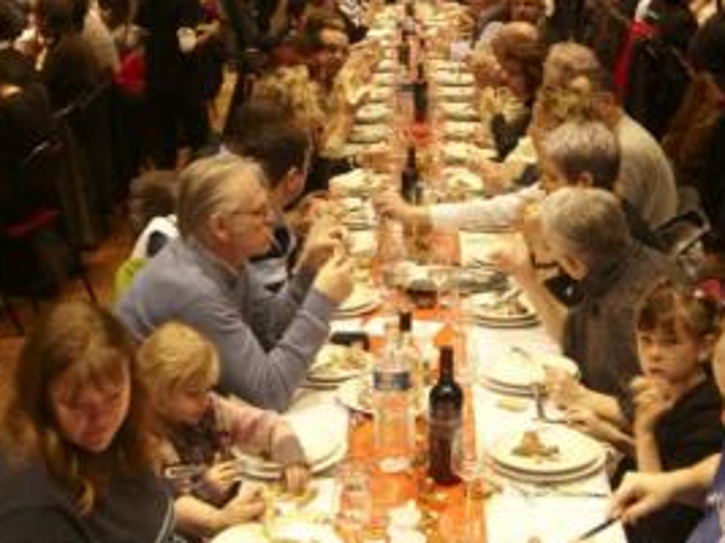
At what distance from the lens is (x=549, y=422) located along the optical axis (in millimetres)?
3306

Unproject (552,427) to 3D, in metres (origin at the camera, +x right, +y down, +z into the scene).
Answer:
(0.42, 0.35, 3.24)

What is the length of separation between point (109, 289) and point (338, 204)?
2559 millimetres

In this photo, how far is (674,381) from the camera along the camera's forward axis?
310 centimetres

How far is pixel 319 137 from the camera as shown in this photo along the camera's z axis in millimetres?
6198

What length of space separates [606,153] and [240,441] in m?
1.56

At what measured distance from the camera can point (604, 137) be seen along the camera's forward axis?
13.8 ft

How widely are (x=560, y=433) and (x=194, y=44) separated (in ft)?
20.5

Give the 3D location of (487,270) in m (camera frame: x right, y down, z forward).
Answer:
(0.39, -0.01, 4.47)

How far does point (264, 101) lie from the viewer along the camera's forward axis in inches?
189

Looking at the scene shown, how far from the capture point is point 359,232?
492 cm

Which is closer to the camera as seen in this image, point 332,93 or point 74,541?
point 74,541

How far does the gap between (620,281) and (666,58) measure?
4934 mm

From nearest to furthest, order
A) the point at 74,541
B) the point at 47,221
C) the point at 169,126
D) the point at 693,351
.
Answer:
the point at 74,541 → the point at 693,351 → the point at 47,221 → the point at 169,126

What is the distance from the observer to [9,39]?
7.47 meters

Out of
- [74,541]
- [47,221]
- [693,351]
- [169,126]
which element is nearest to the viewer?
[74,541]

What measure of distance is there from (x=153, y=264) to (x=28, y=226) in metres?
3.25

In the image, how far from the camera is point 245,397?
132 inches

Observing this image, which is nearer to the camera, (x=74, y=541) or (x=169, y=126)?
(x=74, y=541)

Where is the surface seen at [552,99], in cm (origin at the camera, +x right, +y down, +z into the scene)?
(69, -62, 521)

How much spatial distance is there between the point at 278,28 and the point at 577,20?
2.76m

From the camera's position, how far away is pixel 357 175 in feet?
18.9
